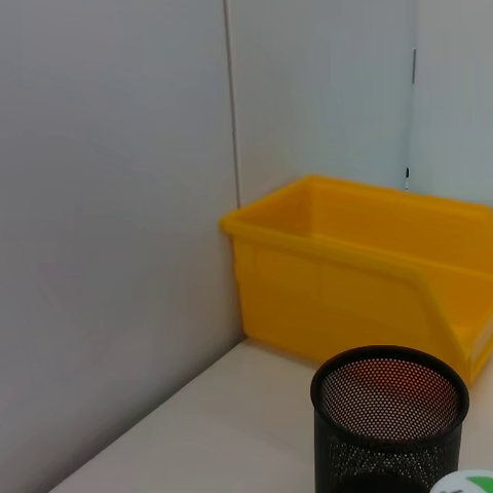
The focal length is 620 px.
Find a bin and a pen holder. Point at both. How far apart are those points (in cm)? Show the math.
Bin: pixel (371, 276), depth ≈ 45.5 cm
Pen holder: pixel (388, 411), depth ≈ 37.9 cm
Offset in the image plane ≈ 7.8 cm
Depth offset = 45.5 - 37.9 = 7.6 cm
Total distance = √(offset in the image plane² + depth offset²) = √(7.8² + 7.6²) = 10.9 cm
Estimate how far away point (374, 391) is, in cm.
37.6
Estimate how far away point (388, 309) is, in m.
0.459
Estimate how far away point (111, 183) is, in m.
0.406
